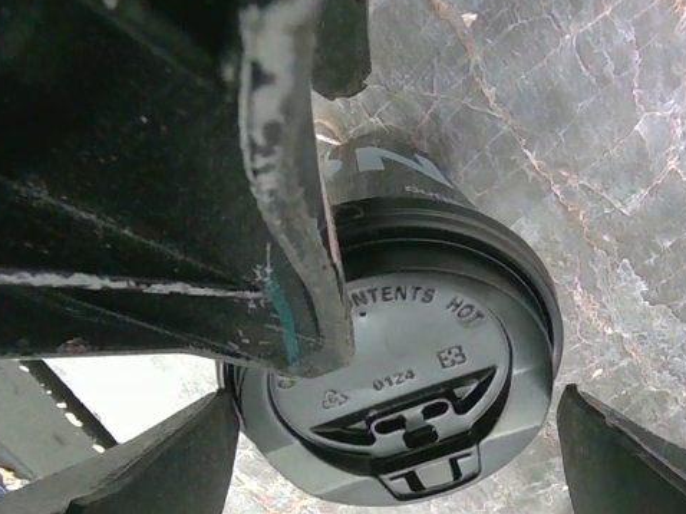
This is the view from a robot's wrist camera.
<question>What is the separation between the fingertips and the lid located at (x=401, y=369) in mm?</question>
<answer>I'd put it at 8 mm.</answer>
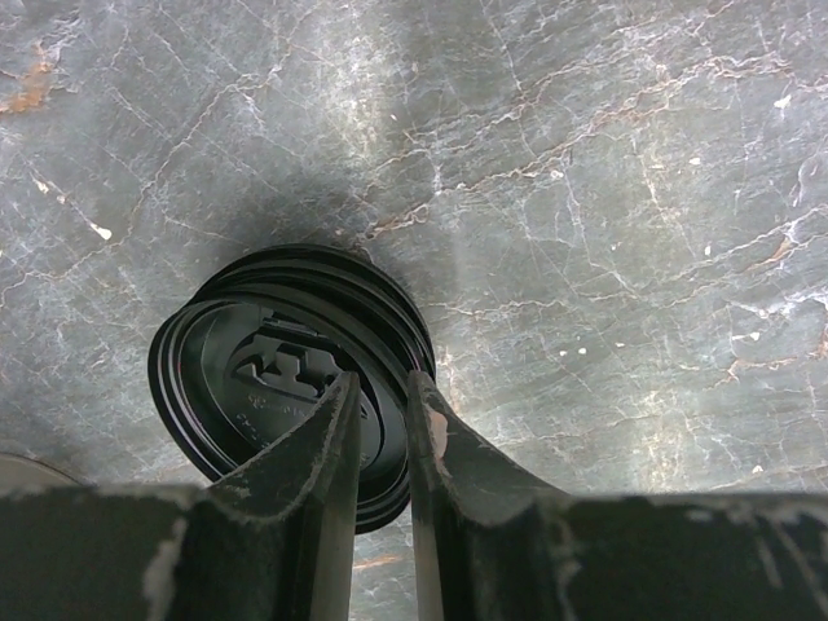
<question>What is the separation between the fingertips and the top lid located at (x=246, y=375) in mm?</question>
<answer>I'd put it at 54 mm.</answer>
